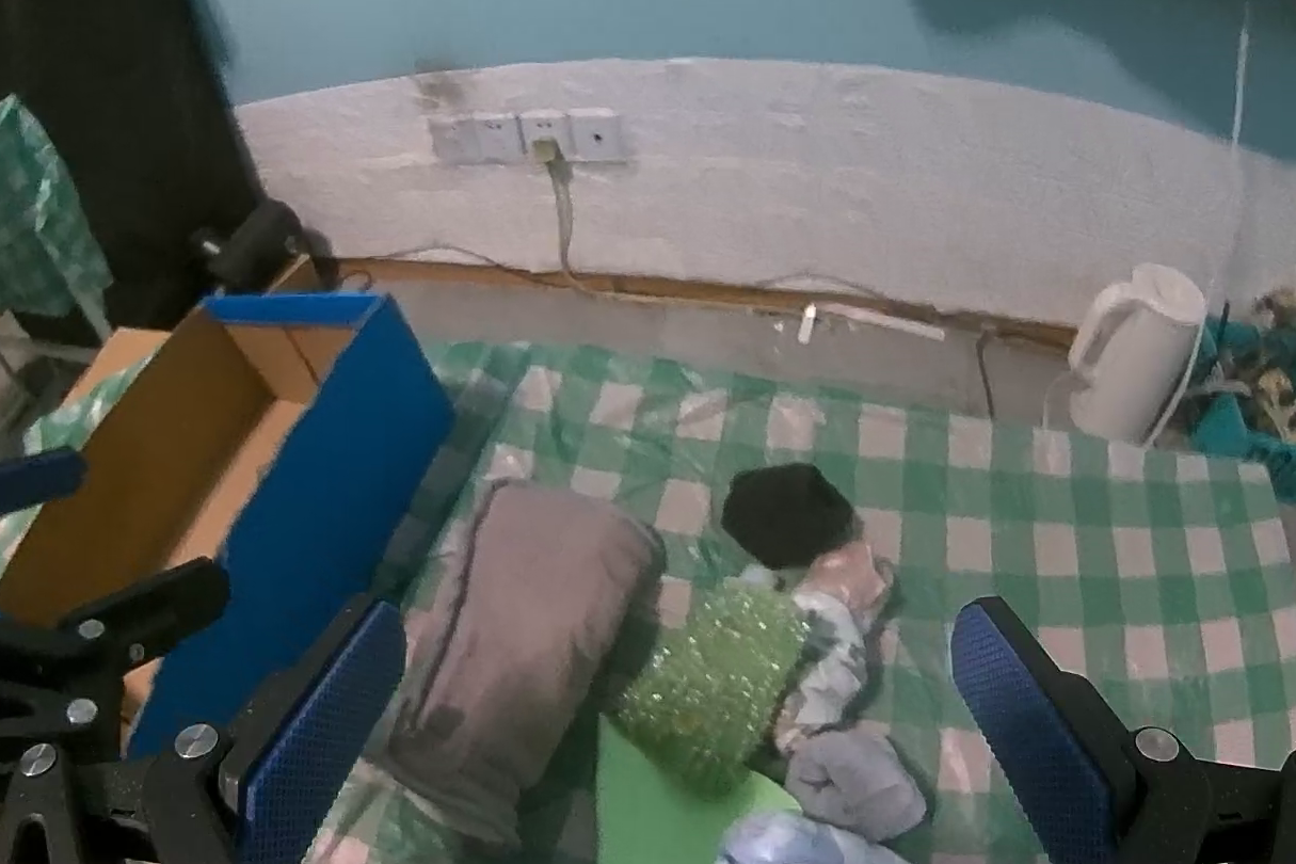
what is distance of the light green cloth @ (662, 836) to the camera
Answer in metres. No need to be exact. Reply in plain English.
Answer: From where the picture was taken, the light green cloth @ (662, 836) is about 0.27 metres away.
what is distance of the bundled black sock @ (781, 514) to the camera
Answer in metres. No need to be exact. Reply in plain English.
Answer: From where the picture was taken, the bundled black sock @ (781, 514) is about 0.35 metres away.
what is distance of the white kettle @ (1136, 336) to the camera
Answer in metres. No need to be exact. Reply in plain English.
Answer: From where the picture was taken, the white kettle @ (1136, 336) is about 0.69 metres away.
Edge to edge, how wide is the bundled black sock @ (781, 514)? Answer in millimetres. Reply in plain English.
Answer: The bundled black sock @ (781, 514) measures 63 millimetres across.
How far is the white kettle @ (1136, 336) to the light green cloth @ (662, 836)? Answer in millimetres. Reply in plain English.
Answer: The actual distance between the white kettle @ (1136, 336) and the light green cloth @ (662, 836) is close to 785 millimetres.
